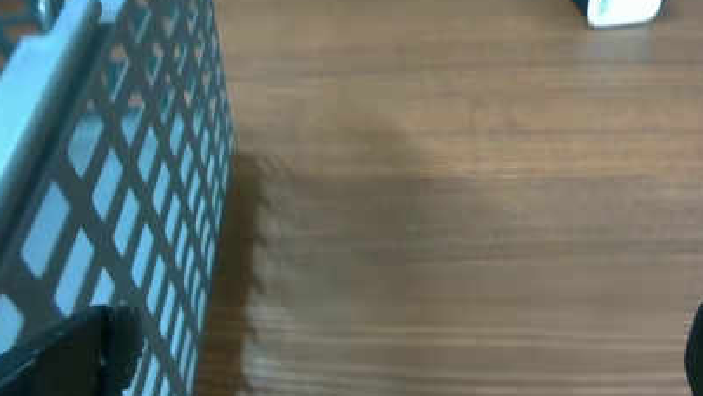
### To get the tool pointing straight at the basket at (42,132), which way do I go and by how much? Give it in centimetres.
Needs 8.6 cm to the left and 1.4 cm up to point at the basket at (42,132).

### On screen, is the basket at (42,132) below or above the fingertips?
The basket at (42,132) appears above the fingertips in the image.

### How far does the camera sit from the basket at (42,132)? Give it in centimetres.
About 13.2 cm.

